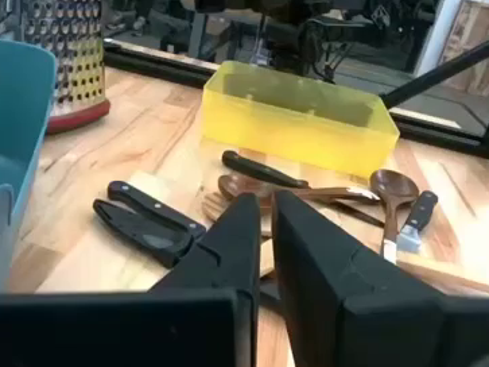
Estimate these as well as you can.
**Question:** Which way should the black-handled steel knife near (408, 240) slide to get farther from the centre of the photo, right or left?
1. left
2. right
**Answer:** 2

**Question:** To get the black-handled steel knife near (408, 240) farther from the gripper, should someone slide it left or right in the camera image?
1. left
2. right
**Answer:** 2

